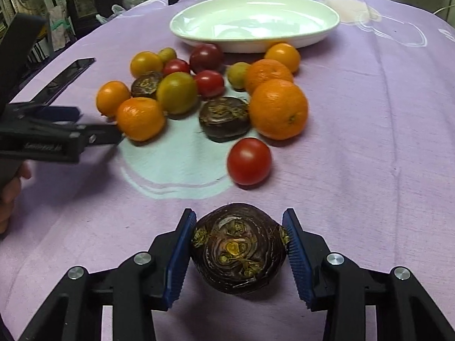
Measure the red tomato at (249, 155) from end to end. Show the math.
Physical span ~ 3.2 cm
Edge pixels: (249, 137), (249, 187)
Span in pixels = 187 - 137 = 50 px
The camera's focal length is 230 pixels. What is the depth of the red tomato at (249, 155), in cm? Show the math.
Depth = focal length * physical span / span in pixels = 230 * 3.2 / 50 = 14.7 cm
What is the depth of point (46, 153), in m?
0.119
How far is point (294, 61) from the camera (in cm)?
22.4
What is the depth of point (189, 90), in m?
0.195
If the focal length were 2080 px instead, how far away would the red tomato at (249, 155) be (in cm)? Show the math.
Depth = focal length * physical span / span in pixels = 2080 * 3.2 / 50 = 133.1 cm
